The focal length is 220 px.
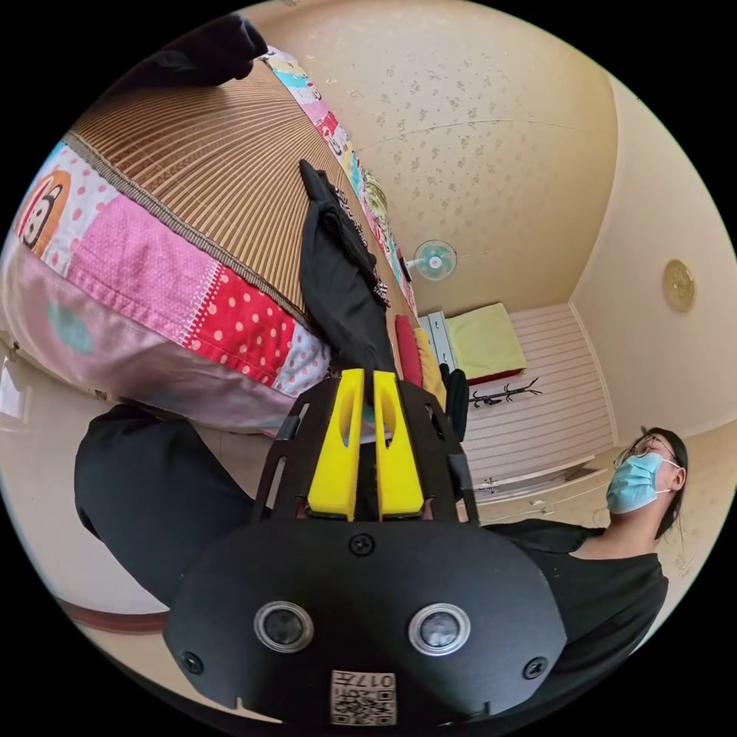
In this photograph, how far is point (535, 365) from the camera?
271.9cm

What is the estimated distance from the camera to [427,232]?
72.41 inches

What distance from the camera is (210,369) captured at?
0.21 m

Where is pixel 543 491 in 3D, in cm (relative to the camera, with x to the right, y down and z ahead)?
(167.2, 112.7, 153.8)

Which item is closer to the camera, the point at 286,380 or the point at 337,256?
the point at 286,380

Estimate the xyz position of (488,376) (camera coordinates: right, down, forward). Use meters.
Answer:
(1.551, 0.000, 2.654)

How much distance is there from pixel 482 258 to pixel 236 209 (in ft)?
8.75

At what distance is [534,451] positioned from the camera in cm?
240.3

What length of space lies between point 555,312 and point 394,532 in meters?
4.23

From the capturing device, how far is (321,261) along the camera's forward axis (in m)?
0.39

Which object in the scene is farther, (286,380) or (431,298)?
(431,298)

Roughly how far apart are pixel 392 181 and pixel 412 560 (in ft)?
7.01

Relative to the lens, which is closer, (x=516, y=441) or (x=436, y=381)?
(x=436, y=381)

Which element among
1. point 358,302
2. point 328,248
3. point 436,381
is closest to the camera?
point 328,248

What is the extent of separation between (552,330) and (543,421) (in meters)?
1.48

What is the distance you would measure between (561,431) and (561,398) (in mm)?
474

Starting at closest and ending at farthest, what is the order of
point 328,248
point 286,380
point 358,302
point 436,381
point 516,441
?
point 286,380 < point 328,248 < point 358,302 < point 436,381 < point 516,441

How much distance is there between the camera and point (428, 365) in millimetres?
903

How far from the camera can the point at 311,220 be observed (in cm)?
34.7

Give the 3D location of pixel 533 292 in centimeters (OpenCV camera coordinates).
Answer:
(240.9, -125.3, 257.1)

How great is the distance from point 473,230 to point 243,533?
8.398ft

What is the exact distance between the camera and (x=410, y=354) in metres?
0.85

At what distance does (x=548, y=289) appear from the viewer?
2.48m
